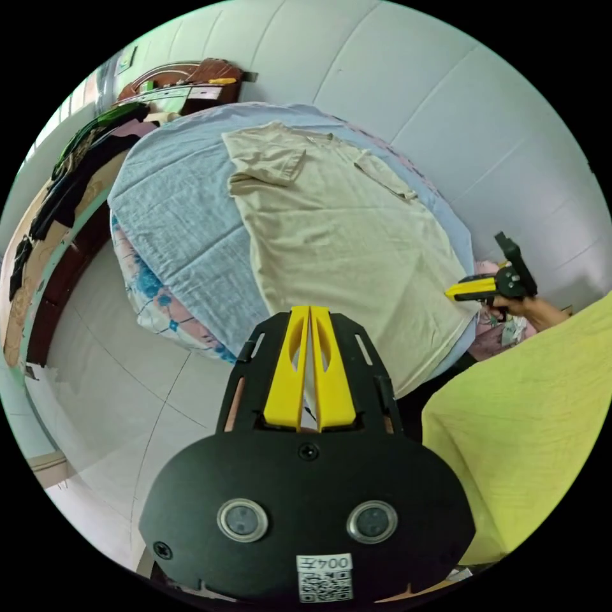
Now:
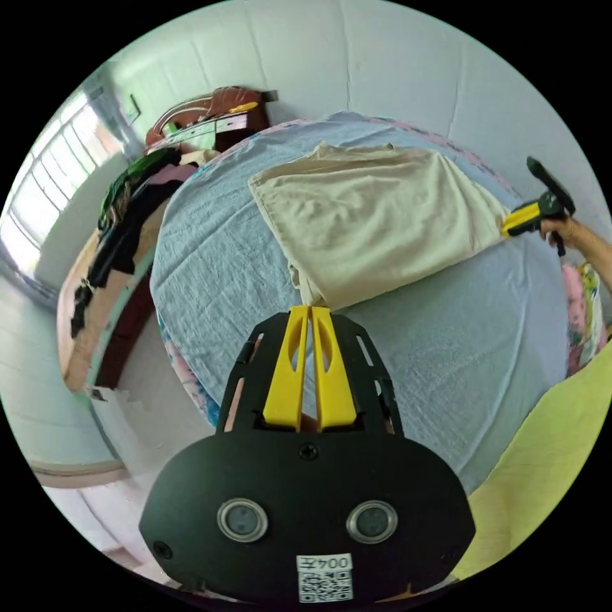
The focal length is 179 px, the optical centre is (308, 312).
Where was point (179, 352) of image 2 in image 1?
[125, 236]
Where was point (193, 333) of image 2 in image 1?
[141, 221]
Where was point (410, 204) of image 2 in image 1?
[329, 168]
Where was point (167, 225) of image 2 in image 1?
[132, 158]
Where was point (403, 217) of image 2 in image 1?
[321, 173]
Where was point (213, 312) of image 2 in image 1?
[162, 207]
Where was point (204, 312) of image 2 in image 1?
[155, 208]
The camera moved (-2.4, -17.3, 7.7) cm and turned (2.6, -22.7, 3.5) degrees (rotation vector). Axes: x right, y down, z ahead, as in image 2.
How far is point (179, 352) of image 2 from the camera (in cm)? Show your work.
Match in image 1: (125, 236)
Lens distortion: too large to triangulate
Depth by eye: about 24.4 cm
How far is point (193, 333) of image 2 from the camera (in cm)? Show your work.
Match in image 1: (141, 221)
Lens distortion: too large to triangulate
Depth by eye: about 25.4 cm
